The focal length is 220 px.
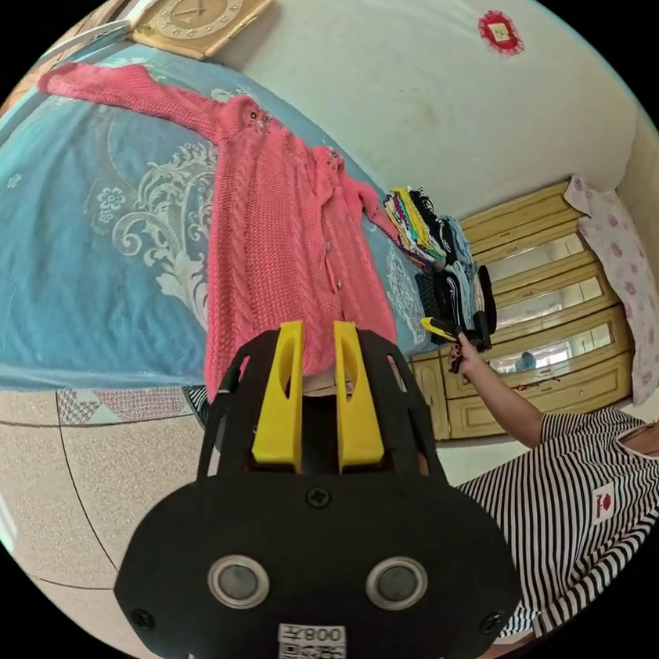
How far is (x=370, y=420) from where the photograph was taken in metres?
0.073

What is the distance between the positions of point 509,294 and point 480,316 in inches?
28.87

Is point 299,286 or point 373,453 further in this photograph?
point 299,286

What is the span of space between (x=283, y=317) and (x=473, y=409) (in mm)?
1728

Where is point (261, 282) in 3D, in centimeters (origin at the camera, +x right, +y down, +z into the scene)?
(-9.8, -6.7, 30.4)

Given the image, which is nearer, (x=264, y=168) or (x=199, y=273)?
(x=199, y=273)

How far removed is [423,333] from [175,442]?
1029 mm

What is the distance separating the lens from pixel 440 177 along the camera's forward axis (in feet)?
3.350

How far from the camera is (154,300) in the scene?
194 millimetres

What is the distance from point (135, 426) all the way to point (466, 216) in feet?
7.285

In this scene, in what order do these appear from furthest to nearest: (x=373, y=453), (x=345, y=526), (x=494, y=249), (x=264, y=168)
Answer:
(x=494, y=249) > (x=264, y=168) > (x=373, y=453) > (x=345, y=526)

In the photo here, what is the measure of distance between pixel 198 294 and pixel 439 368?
172.8 cm

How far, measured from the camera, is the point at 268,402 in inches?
3.02

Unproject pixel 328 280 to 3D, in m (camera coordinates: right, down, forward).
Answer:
(-0.002, -0.098, 0.436)

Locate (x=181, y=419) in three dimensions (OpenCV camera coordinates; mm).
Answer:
(-483, 294, 584)

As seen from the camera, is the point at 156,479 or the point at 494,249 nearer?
the point at 156,479

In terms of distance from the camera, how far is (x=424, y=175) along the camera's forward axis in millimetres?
1011

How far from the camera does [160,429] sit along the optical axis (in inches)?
20.64

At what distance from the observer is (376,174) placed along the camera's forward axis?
3.261ft

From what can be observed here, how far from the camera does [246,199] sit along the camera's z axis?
0.313m

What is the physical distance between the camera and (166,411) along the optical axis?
55.5 cm

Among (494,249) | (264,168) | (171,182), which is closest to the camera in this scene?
(171,182)

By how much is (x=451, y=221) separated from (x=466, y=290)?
50.8 cm
